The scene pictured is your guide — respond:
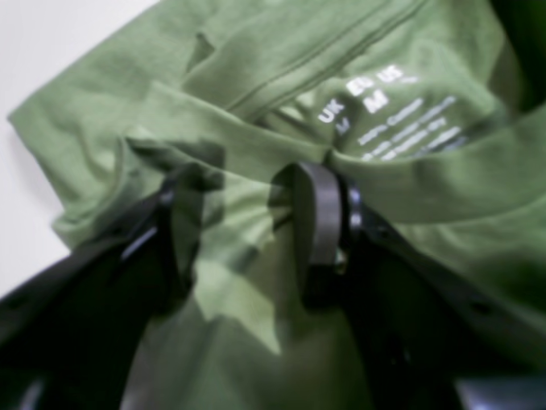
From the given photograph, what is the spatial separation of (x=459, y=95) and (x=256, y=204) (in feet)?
0.324

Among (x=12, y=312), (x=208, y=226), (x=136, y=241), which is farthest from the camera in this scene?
(x=208, y=226)

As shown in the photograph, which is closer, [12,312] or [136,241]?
[12,312]

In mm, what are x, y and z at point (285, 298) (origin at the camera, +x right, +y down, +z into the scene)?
(5, 35, 116)

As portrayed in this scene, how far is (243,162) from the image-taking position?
0.125 m

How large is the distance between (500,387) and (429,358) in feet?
0.069

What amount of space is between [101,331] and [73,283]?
0.051 feet

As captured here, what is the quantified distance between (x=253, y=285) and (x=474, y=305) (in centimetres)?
7.4

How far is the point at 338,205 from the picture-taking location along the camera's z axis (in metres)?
0.088

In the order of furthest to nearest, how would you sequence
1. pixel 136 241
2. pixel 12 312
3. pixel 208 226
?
pixel 208 226 → pixel 136 241 → pixel 12 312

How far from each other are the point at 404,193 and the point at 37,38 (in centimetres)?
17.8

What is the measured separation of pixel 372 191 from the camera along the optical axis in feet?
0.410

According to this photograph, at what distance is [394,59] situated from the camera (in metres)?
0.136

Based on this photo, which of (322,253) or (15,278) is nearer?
(322,253)

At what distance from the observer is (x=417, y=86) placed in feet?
0.450

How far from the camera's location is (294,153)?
0.411 ft

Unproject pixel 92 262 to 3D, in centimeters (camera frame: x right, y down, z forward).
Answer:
(-4.0, 1.3, 6.7)

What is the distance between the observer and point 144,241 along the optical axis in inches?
3.23

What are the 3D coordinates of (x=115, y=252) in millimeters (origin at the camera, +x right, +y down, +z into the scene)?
(-38, 12, 73)

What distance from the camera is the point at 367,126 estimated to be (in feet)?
0.436

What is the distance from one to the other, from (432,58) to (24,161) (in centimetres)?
18.7

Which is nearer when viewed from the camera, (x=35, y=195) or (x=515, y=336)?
(x=515, y=336)

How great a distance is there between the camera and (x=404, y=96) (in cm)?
13.6
